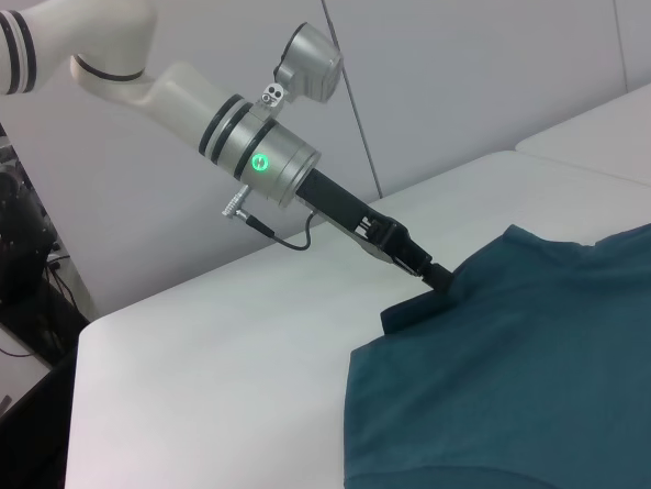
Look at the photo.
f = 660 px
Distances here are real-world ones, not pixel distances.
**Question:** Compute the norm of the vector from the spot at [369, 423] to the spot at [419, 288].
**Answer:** 203 mm

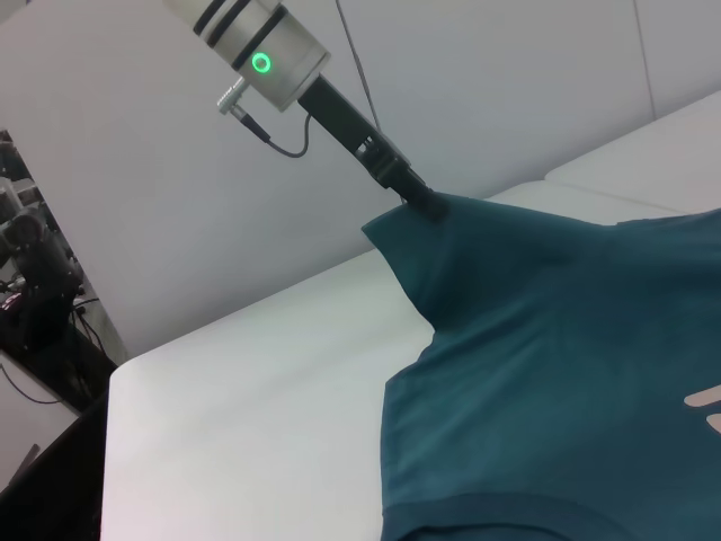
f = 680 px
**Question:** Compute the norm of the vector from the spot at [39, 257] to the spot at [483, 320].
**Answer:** 1326 mm

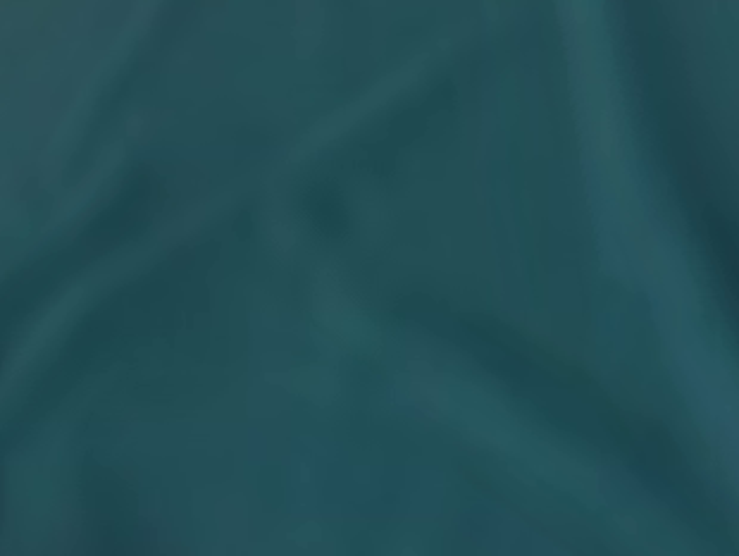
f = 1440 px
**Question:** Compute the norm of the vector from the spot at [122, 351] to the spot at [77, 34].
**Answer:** 174 mm

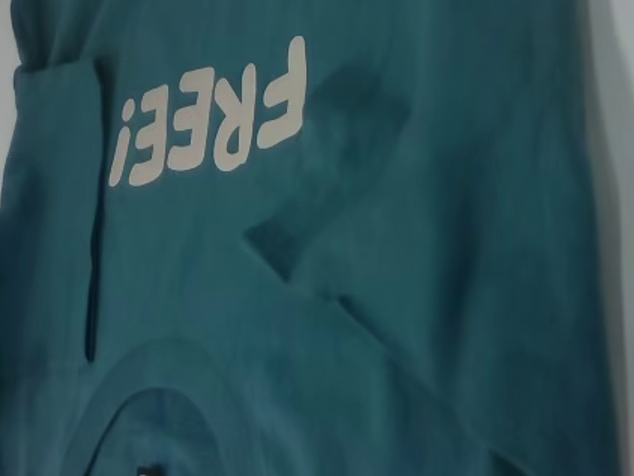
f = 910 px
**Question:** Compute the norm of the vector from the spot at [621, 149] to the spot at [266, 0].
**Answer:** 213 mm

